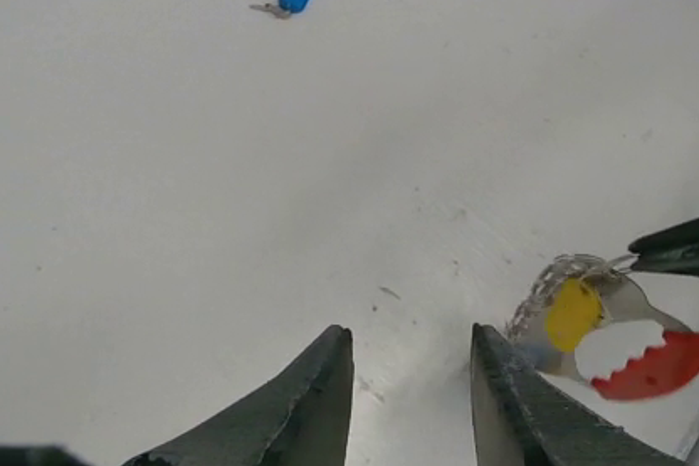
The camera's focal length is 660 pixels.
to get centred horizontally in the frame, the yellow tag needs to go left.
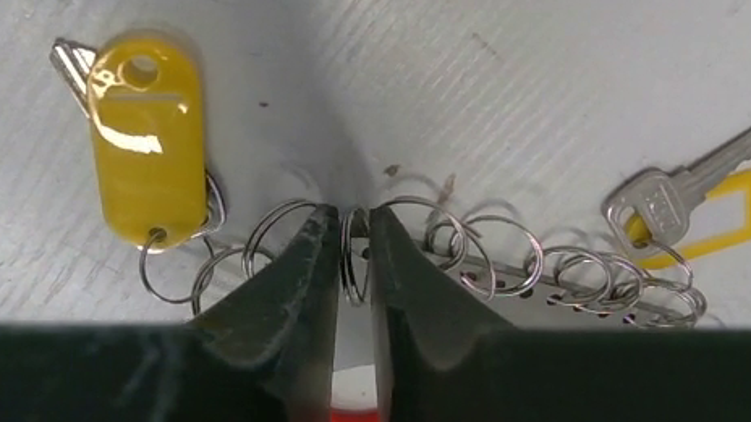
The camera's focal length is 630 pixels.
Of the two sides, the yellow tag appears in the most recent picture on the left.
